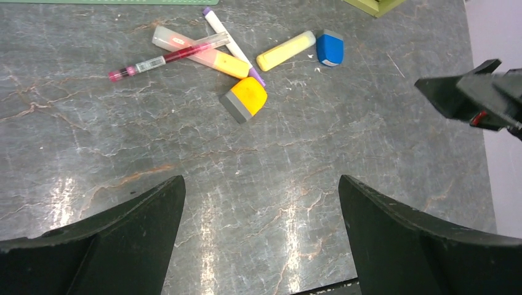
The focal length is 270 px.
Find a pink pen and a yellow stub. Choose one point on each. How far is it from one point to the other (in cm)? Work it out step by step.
Pink pen: pixel (216, 40), depth ≈ 31.3 cm
Yellow stub: pixel (248, 91), depth ≈ 33.6 cm
Difference in the image plane ≈ 6.8 cm
Depth difference = 33.6 − 31.3 = 2.3 cm
Total distance = √(difference in the image plane² + depth difference²) = √(6.8² + 2.3²) = 7.2 cm
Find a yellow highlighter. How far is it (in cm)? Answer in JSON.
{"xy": [285, 50], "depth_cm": 38.1}
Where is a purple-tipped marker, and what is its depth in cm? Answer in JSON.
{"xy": [211, 18], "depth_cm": 33.6}
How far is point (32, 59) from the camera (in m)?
0.247
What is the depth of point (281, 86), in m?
0.389
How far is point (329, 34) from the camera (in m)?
0.425
